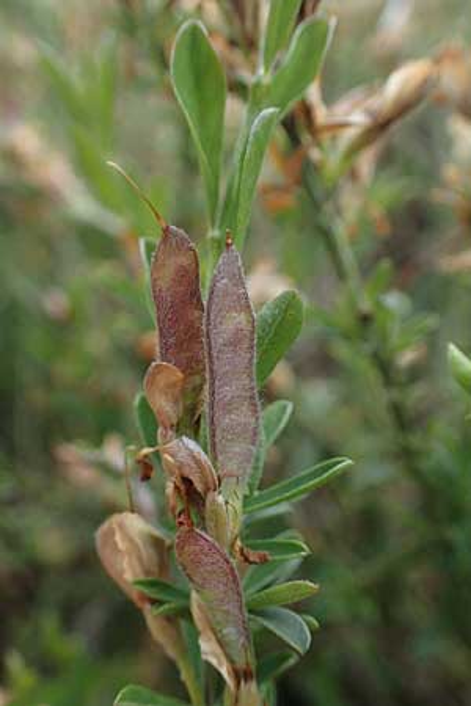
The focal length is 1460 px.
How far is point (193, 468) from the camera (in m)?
0.122
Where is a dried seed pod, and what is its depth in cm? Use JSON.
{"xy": [231, 372], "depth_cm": 12.3}
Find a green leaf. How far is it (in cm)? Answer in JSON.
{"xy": [201, 101], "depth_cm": 13.8}
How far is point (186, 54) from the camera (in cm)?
13.7
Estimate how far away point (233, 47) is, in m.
0.171
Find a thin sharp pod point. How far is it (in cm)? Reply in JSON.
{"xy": [140, 195], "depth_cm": 12.9}
